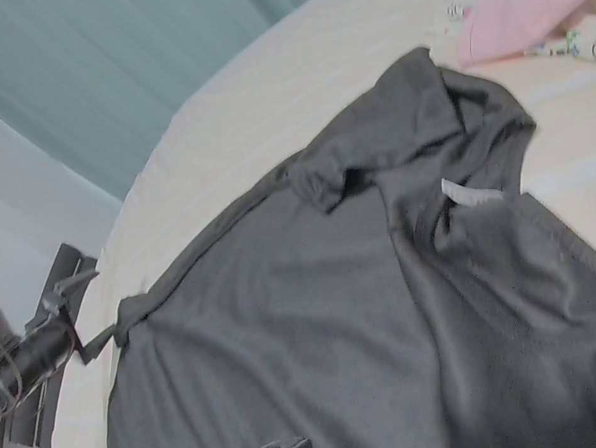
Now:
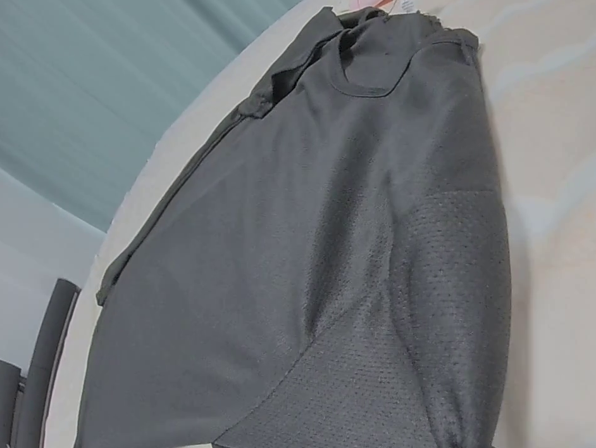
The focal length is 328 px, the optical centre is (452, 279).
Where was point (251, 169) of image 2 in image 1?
[347, 358]
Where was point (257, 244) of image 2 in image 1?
out of view
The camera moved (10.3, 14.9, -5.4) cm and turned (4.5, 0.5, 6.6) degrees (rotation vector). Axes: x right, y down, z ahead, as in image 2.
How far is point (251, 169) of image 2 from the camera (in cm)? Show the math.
Same point in image 1: (347, 358)
Lens distortion: too large to triangulate
Depth: about 22.4 cm
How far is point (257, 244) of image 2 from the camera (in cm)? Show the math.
Same point in image 1: out of view, so can't triangulate
Depth: about 16.9 cm
